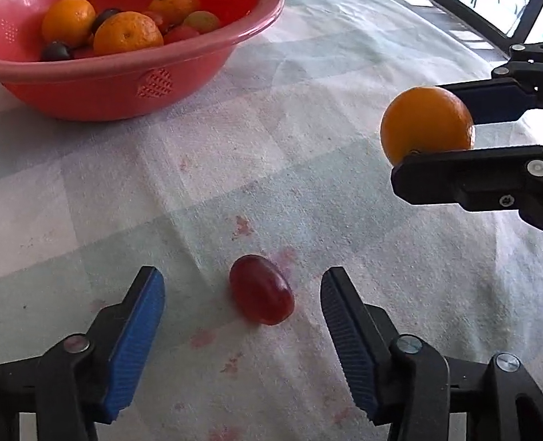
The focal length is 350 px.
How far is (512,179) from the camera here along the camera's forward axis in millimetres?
88

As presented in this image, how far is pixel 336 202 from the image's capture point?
16.7 cm

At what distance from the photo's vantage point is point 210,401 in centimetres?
11.1

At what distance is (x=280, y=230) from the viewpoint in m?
0.15

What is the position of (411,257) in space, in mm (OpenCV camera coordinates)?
(66, 18, 157)

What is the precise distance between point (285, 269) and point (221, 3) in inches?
7.21

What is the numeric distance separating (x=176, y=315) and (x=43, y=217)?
75 mm

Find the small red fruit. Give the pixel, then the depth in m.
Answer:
[260,289], 0.123 m

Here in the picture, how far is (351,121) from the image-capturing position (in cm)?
20.1

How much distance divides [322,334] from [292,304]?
20mm

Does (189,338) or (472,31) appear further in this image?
(472,31)

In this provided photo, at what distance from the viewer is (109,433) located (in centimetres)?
9.6

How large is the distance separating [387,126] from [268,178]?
0.07m

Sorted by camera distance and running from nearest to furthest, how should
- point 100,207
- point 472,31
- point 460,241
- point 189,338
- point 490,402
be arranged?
point 490,402 → point 189,338 → point 100,207 → point 460,241 → point 472,31

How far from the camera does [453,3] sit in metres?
1.67

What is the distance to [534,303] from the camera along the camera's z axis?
0.15 meters

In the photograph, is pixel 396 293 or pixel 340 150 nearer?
pixel 396 293

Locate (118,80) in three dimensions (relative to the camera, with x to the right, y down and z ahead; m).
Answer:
(-0.062, -0.056, 0.125)
